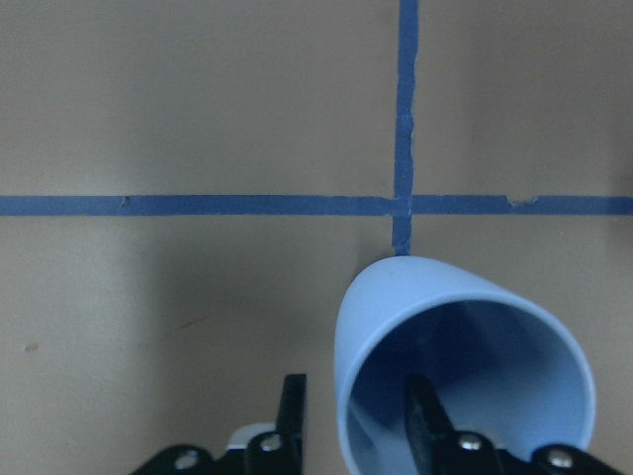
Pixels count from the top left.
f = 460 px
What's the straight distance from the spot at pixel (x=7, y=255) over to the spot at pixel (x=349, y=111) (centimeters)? 18.7 cm
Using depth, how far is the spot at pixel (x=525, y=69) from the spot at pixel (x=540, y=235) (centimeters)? 8.5 cm
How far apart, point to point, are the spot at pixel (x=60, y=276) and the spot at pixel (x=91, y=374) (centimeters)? 5.4 cm
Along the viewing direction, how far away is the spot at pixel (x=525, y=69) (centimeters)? 23.0 cm
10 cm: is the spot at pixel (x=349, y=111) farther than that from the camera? yes
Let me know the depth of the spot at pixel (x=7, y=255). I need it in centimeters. 23.1 cm
